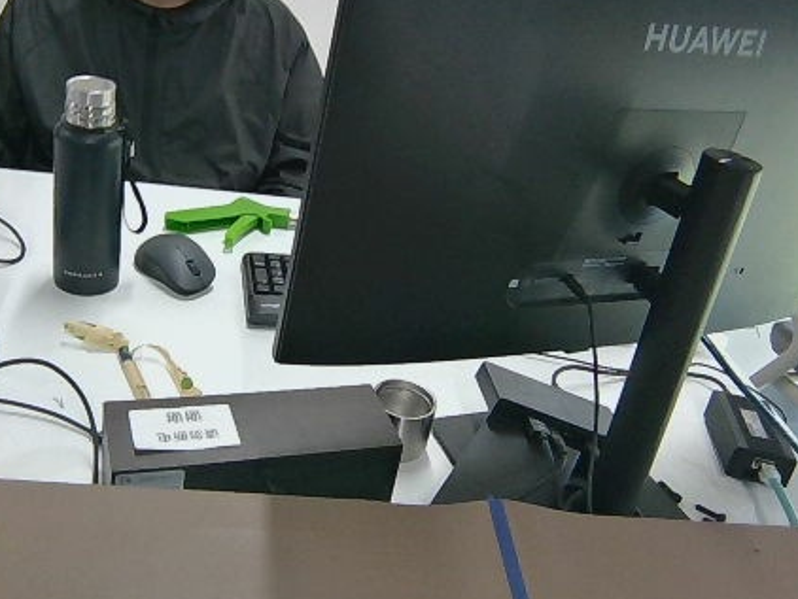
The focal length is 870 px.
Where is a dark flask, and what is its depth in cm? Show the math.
Pixel: (89, 135)
Opposite edges: (90, 76), (90, 293)
Size in pixels = 293 - 76 = 217 px
Physical size ≈ 23.0 cm
Distance = focal length × physical size / size in pixels = 870 × 23.0 / 217 = 92.2 cm
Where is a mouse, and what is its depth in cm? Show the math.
Pixel: (173, 259)
Opposite edges: (146, 242), (210, 285)
Size in pixels = √((210 - 146)² + (285 - 242)²) = 77 px
Physical size ≈ 9.1 cm
Distance = focal length × physical size / size in pixels = 870 × 9.1 / 77 = 102.8 cm
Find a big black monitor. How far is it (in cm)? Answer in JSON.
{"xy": [530, 97], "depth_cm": 57.8}
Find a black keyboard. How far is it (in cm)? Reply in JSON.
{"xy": [265, 269], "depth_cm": 100.5}
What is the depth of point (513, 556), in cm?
54.9
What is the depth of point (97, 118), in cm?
86.6
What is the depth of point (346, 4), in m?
0.51
